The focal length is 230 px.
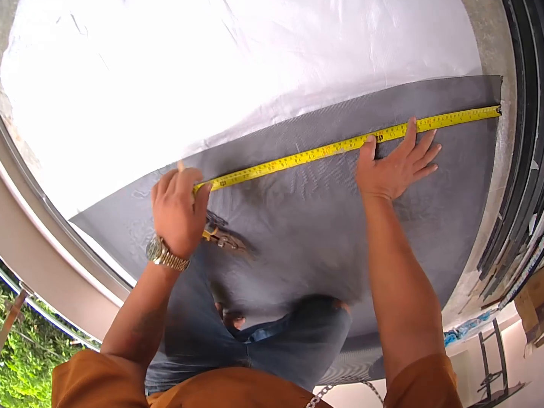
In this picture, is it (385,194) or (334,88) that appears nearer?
(334,88)

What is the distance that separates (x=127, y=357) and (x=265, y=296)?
561mm

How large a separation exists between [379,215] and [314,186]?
0.139 meters

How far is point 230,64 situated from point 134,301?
15.11 inches

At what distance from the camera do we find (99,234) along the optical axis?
64.2cm

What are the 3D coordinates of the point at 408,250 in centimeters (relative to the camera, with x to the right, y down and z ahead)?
(20.4, 6.9, 29.9)

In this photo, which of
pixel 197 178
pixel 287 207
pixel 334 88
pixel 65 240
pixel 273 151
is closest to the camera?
pixel 334 88

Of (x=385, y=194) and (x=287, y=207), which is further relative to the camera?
(x=287, y=207)

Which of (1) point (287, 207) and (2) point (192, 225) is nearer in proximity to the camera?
(2) point (192, 225)

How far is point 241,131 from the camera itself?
0.382 metres

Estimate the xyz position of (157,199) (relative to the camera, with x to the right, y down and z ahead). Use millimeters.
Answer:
(-180, -7, 338)

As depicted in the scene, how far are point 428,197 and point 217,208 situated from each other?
473 mm

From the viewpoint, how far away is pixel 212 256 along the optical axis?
0.648m

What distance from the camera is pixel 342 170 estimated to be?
1.360 ft

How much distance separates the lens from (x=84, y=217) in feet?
1.915

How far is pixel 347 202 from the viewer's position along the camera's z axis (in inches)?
18.10

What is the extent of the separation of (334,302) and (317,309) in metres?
0.057

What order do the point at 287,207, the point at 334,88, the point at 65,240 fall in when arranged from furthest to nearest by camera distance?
the point at 65,240
the point at 287,207
the point at 334,88

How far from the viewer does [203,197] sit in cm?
36.0

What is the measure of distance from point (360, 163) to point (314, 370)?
50.7 cm

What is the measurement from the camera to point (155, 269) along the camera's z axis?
0.315 metres

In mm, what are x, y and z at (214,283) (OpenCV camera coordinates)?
(-169, 239, 657)

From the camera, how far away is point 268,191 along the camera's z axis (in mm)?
462
